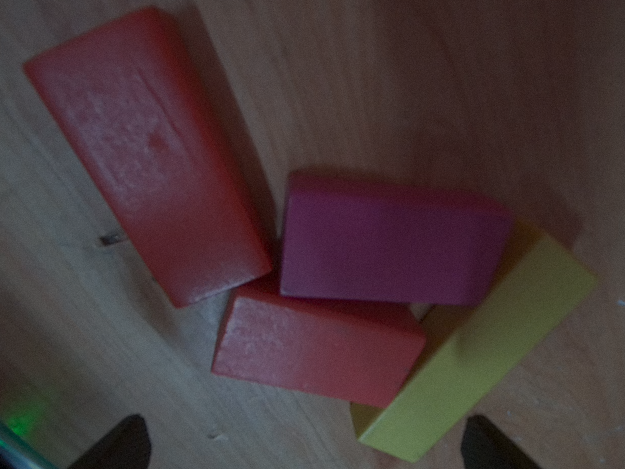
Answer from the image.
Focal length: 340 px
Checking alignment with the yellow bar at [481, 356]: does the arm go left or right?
right

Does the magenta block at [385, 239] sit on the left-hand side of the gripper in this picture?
No.

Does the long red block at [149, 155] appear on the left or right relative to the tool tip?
The long red block at [149, 155]? left.

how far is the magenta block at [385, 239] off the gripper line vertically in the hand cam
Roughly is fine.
The magenta block at [385, 239] is 2 in up.

